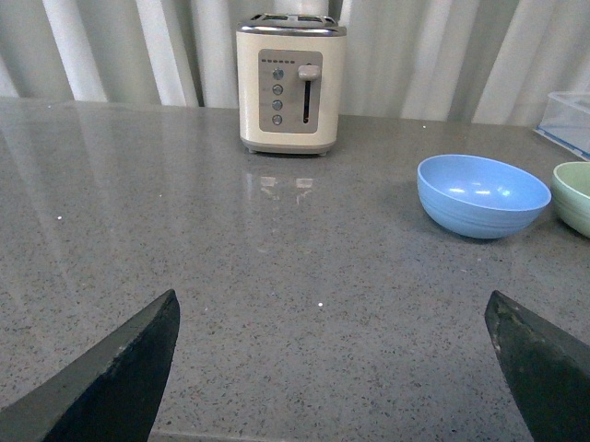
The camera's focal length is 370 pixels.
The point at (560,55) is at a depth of twenty-seven inches.
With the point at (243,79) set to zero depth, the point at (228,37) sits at seven inches.
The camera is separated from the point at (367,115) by thirty-one inches.
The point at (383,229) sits sixteen inches from the camera.
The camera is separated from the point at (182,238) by fifteen inches.
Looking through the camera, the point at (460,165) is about eighteen inches away.
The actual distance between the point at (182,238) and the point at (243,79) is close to ten inches.
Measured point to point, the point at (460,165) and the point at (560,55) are eighteen inches apart.
